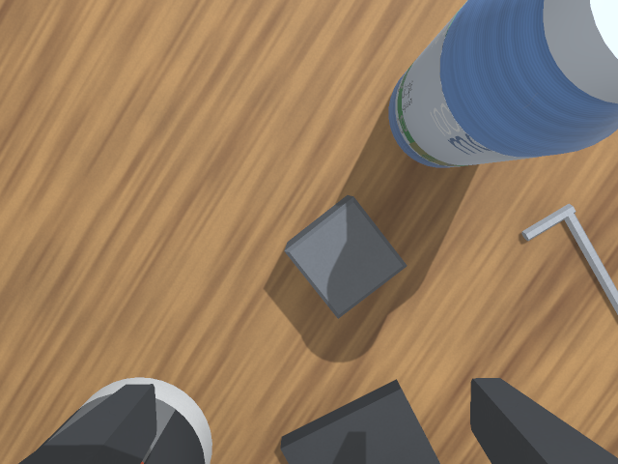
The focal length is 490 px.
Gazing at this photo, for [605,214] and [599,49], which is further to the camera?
[605,214]

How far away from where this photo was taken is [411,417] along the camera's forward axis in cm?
19.4

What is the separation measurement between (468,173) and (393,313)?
0.064 meters

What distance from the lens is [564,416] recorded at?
0.670 ft

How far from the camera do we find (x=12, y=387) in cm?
20.2

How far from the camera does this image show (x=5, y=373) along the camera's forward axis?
20.2 centimetres

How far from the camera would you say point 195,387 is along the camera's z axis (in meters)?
0.202

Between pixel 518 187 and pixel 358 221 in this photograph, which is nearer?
pixel 358 221

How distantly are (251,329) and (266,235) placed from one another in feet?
0.128

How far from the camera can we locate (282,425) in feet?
0.670

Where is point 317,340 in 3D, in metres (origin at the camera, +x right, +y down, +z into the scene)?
(0.003, 0.044, 0.201)

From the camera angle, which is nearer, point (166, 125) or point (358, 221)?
point (358, 221)

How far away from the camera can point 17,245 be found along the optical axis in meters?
0.197

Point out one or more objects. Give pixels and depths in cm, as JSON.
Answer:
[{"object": "bottle", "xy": [511, 83], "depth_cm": 9.4}, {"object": "block", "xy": [344, 255], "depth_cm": 16.7}, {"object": "hex key", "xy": [581, 242], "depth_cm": 19.4}]

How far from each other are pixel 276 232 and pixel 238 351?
5.1cm

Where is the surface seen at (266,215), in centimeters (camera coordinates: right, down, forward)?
(-1.7, -0.7, 19.6)

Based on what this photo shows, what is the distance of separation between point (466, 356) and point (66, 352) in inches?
6.47

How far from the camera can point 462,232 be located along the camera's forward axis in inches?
7.75
